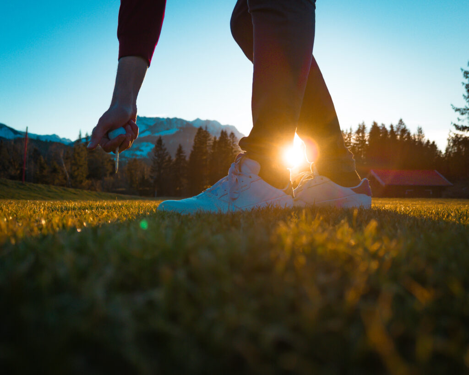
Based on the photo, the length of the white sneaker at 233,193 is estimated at 11.4 in.
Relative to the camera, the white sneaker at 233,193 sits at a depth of 27.4 in.
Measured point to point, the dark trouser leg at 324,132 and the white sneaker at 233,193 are 10.7 in apart.
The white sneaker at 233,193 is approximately 4.5 in in width.
